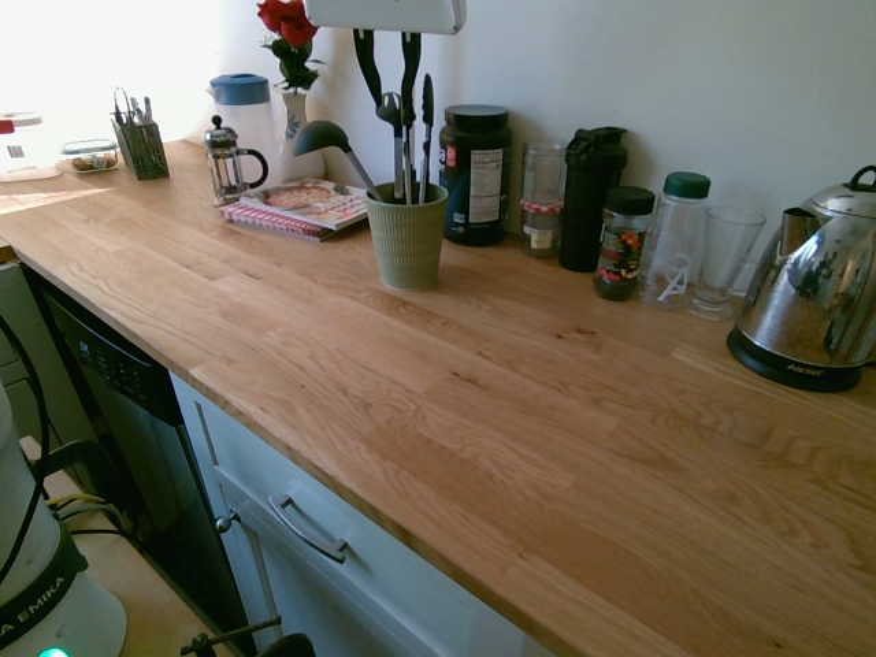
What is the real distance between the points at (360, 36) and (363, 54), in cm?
2.1
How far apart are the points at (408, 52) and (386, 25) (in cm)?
4.0
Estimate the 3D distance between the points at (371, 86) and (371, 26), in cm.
7.5
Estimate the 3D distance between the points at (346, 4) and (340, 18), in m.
0.019
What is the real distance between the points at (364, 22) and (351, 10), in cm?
2.1
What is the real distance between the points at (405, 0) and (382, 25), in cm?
4.2
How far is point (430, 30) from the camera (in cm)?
65.2
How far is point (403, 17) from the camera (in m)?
0.649
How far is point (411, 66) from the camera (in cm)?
70.5
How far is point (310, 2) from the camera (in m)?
0.665
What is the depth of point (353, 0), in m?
0.651
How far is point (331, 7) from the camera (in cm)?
66.3
